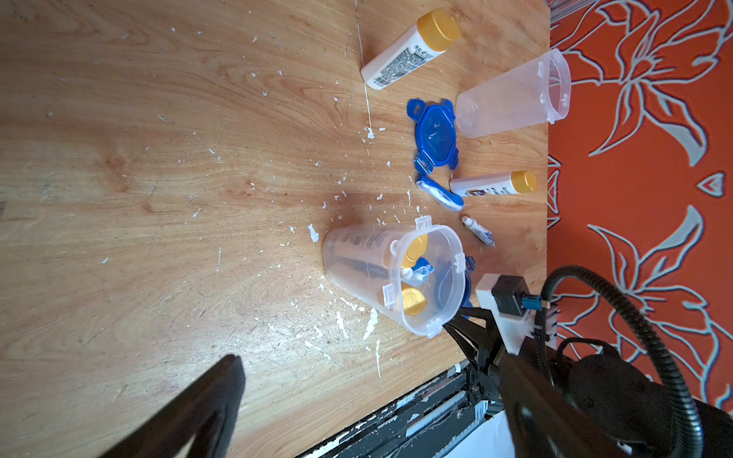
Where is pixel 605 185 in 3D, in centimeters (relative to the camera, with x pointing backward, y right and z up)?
(-60.9, 55.8, 8.0)

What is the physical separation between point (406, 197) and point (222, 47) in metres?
0.257

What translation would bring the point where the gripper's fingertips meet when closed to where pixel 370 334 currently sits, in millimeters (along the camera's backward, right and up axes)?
(-241, -1, -88)

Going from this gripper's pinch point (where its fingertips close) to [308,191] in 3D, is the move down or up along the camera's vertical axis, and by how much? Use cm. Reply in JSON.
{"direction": "up", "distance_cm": 8.2}

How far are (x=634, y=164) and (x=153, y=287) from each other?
860 mm

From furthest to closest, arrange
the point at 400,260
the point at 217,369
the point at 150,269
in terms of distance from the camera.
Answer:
1. the point at 150,269
2. the point at 400,260
3. the point at 217,369

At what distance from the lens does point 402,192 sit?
14.33 inches

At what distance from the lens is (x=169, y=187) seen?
0.699 ft

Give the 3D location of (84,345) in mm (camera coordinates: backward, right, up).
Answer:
(-187, -209, -84)

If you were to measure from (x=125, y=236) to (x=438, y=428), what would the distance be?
18.96 inches

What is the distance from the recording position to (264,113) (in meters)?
0.255

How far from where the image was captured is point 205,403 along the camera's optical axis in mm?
77

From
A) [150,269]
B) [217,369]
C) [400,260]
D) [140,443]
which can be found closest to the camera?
[140,443]

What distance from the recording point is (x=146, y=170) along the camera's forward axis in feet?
0.671

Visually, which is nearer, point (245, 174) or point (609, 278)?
point (245, 174)

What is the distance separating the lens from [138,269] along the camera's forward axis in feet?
0.667

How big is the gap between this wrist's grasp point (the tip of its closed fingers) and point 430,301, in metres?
0.141

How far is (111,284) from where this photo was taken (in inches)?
7.66

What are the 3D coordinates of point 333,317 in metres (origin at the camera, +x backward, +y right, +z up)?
(-0.304, -0.044, -0.106)

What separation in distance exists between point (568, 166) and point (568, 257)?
0.738 feet

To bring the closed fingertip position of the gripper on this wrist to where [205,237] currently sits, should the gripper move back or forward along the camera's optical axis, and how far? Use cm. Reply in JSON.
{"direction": "forward", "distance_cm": 13.3}

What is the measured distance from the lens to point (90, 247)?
188 mm

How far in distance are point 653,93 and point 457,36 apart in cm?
59.8

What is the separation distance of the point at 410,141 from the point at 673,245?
0.612 m

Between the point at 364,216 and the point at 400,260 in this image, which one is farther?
the point at 364,216

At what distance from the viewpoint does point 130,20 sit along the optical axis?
0.197 metres

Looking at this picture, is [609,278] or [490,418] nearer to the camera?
[490,418]
